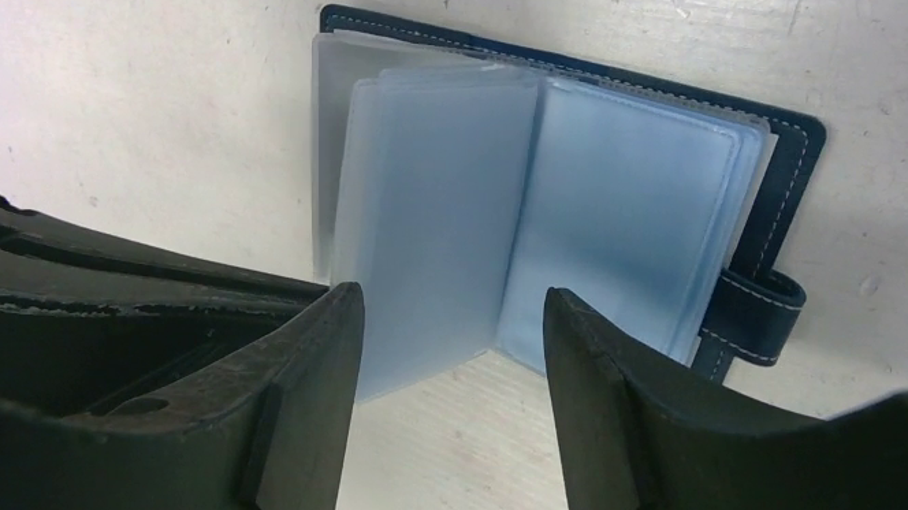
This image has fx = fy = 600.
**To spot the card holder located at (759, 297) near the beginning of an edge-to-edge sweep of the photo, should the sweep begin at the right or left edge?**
right

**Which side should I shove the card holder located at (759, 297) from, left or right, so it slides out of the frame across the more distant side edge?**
right

